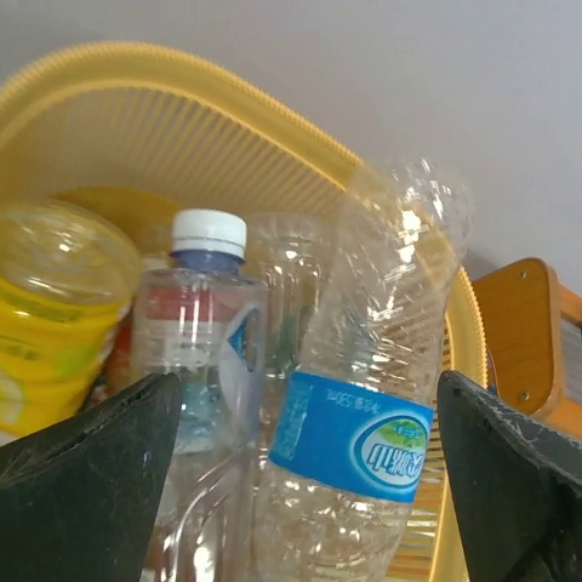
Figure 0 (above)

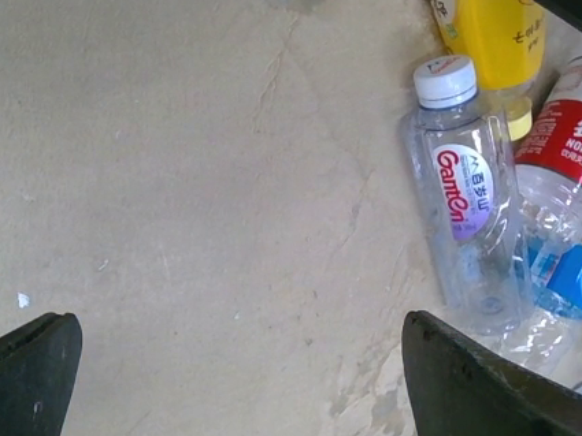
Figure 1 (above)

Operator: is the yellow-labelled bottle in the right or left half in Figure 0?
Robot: left
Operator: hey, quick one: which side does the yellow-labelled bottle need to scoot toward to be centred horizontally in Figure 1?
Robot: left
